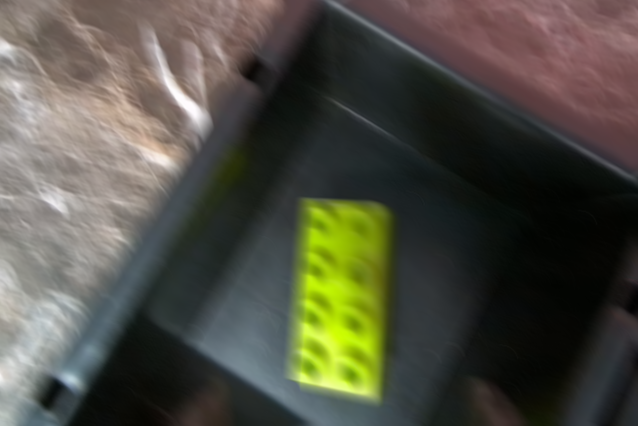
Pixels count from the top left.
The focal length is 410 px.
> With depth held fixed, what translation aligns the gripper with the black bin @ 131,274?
Left 2.0 inches, up 0.8 inches
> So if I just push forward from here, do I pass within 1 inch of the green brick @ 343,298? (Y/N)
Y
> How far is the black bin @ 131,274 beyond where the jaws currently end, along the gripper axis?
0.7 inches
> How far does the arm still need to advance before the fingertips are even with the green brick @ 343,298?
1.7 inches
